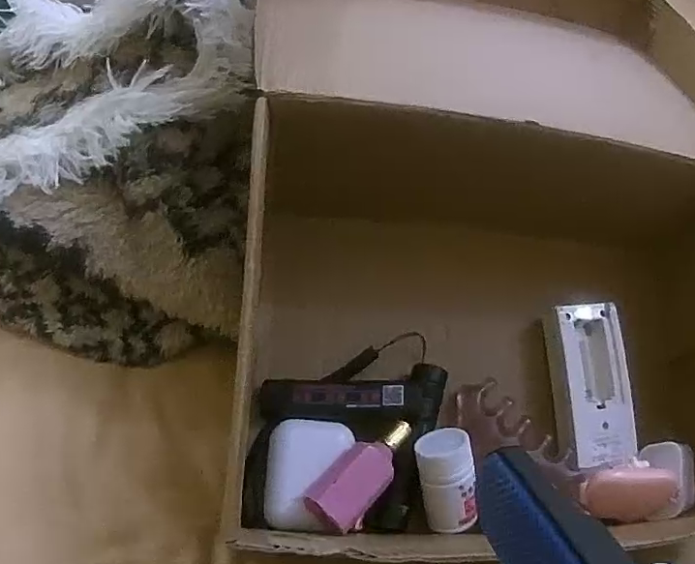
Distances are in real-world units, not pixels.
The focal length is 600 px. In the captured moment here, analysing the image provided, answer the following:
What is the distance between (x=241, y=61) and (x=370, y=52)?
2.75 inches

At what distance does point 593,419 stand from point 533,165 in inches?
5.46

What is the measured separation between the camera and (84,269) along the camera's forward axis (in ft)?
0.933

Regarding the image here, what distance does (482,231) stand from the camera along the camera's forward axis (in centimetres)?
35.5

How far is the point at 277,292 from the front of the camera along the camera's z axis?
1.051 ft

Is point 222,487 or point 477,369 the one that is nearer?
point 222,487

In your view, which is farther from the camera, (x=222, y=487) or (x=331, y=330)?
(x=331, y=330)

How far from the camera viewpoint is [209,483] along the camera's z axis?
0.274 meters

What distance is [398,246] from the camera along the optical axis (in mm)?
342

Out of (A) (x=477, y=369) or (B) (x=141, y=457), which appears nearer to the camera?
(B) (x=141, y=457)

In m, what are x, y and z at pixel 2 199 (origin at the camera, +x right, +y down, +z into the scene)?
(-0.179, -0.044, 0.273)

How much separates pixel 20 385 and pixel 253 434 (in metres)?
0.133

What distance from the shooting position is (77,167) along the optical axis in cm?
28.4

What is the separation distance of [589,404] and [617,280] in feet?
0.313

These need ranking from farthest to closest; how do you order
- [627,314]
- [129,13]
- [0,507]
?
1. [627,314]
2. [129,13]
3. [0,507]

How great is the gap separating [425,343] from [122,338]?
166mm

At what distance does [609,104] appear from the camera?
11.65 inches

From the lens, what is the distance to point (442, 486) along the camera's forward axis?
266mm

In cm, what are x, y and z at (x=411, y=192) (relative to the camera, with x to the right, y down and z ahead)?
(3.5, -4.7, 31.8)

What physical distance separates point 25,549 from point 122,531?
4.9 cm

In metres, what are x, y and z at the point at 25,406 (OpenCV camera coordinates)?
(-0.170, 0.069, 0.282)

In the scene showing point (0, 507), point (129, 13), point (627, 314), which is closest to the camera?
point (0, 507)

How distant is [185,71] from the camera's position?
305mm
